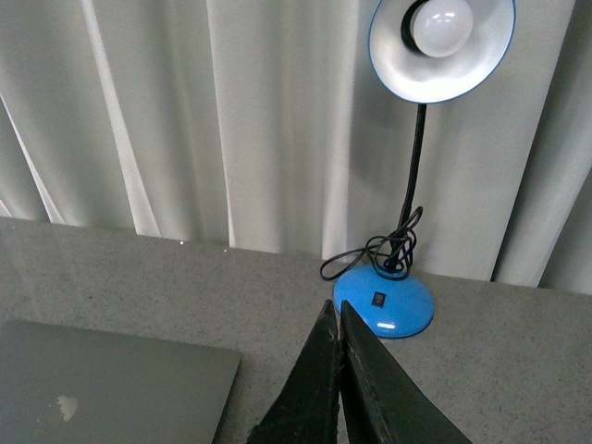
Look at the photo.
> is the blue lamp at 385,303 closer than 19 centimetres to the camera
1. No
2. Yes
1
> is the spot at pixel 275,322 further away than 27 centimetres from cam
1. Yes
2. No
1
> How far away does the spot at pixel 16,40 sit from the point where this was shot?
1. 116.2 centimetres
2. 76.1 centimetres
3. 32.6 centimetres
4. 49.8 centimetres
4
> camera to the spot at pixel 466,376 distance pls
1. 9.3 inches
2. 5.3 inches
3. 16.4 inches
3
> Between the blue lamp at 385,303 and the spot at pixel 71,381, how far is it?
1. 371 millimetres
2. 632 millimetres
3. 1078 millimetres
1
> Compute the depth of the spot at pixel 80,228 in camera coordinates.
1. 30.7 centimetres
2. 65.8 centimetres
2
